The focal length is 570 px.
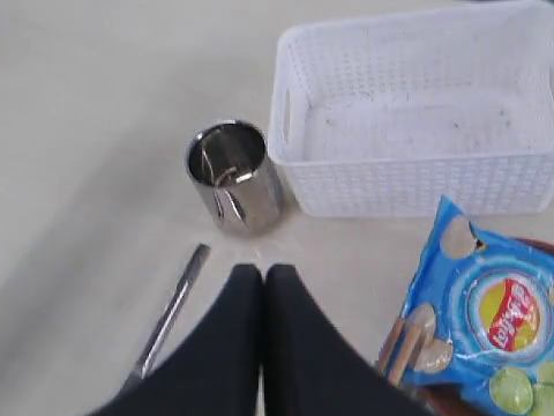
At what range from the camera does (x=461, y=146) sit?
1.639 feet

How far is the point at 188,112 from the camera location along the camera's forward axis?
58.7 centimetres

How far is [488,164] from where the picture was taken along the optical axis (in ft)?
1.278

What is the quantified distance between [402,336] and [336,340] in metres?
0.299

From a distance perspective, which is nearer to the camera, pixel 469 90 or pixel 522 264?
pixel 522 264

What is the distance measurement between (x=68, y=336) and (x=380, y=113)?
339 mm

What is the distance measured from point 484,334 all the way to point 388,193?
0.386 feet

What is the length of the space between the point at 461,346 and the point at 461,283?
0.127 feet

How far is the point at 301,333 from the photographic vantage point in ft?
0.295

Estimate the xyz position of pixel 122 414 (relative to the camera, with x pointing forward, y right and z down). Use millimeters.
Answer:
(65, -17, 23)

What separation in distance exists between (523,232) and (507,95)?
0.136 m

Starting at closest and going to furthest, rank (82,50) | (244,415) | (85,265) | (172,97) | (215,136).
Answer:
(244,415) → (215,136) → (85,265) → (172,97) → (82,50)

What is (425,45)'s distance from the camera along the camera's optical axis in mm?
488

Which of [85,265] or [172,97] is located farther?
[172,97]

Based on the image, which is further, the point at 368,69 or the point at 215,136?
the point at 368,69

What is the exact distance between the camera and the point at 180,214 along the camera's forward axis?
52.1 centimetres

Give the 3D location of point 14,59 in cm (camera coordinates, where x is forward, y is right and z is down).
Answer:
(69.9, -33.3, -18.8)

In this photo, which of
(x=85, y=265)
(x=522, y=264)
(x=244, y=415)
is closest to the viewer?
(x=244, y=415)

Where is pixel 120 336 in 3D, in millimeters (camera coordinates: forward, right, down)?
(472, -128, 105)

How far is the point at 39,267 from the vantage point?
0.525 m

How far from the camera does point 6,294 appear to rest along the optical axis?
20.38 inches

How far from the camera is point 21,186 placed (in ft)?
1.915

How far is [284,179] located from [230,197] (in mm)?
76
